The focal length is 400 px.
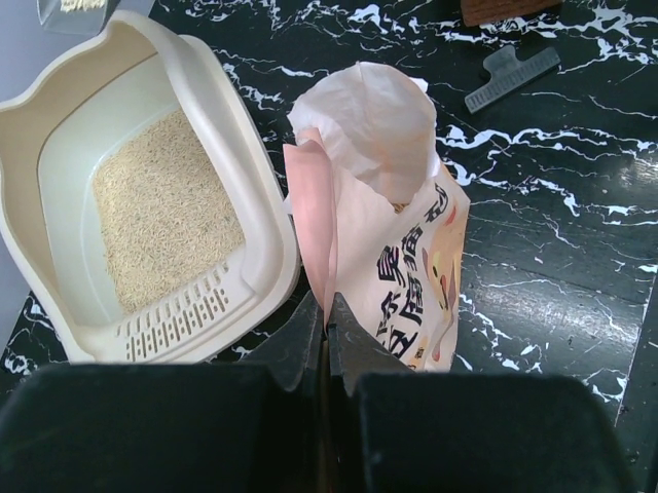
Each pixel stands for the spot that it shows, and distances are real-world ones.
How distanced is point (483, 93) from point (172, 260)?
0.396m

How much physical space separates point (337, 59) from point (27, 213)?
395mm

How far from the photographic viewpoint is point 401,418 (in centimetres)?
3.1

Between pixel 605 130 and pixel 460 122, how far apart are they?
0.133 meters

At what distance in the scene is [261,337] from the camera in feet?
1.441

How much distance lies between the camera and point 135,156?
53.8 cm

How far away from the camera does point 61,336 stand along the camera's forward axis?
0.393 m

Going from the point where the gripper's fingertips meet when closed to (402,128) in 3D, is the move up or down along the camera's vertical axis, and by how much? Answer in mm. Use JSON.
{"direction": "up", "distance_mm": 83}

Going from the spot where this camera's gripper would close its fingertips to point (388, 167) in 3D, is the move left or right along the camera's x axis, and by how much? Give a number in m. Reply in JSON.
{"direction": "right", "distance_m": 0.033}

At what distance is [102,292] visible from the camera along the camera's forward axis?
484 mm

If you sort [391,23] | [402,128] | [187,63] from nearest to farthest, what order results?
[402,128] → [187,63] → [391,23]

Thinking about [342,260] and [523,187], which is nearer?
[342,260]

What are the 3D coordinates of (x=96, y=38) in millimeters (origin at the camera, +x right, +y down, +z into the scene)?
(-243, -220, 411)

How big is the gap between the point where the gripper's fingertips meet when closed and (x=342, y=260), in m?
0.018

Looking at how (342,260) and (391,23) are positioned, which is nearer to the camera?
(342,260)

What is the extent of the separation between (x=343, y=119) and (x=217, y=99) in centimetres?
23.7

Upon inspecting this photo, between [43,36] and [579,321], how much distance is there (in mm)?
681

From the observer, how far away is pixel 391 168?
21.7cm

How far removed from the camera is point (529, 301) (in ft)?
1.199

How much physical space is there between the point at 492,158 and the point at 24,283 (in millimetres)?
629

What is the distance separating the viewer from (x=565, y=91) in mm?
394

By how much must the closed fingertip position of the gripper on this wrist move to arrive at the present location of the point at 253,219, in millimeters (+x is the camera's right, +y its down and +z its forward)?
(-65, -46, 201)

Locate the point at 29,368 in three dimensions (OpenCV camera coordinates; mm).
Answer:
(-406, 159, 534)

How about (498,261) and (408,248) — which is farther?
(498,261)

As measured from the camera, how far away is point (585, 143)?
0.379m

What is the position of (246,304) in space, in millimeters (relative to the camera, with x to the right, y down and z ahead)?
(-74, 48, 353)

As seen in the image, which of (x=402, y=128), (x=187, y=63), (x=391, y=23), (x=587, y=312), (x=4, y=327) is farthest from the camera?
(x=4, y=327)
